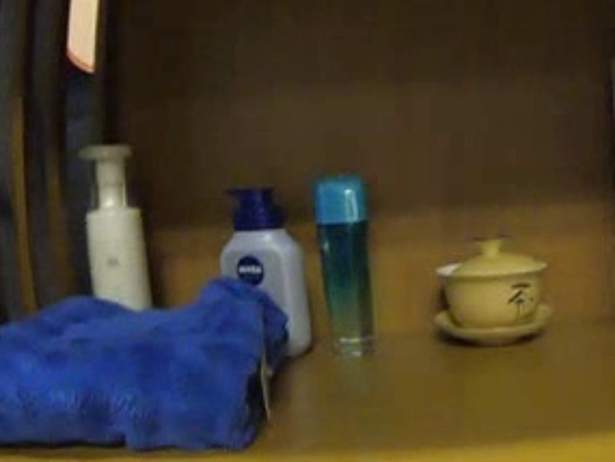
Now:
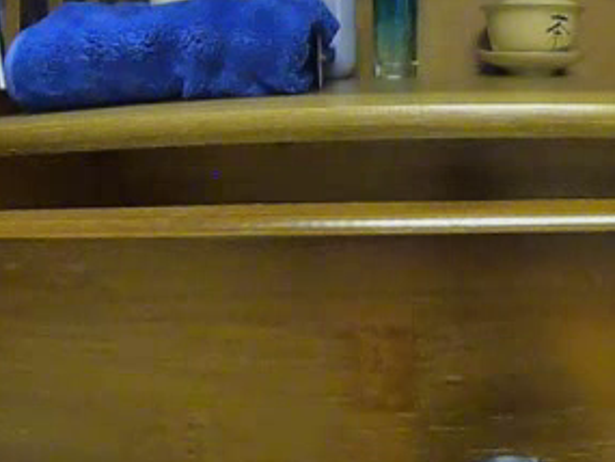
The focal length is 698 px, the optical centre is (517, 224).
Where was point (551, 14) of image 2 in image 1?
[512, 282]
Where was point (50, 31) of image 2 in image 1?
out of view
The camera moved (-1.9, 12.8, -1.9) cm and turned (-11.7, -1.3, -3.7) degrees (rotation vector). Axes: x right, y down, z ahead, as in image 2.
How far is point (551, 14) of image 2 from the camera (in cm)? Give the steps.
Match in image 1: (512, 282)
Lens distortion: too large to triangulate
Depth ≈ 53.3 cm
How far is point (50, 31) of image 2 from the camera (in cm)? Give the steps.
Match in image 1: out of view, so can't triangulate
Depth ≈ 30.3 cm
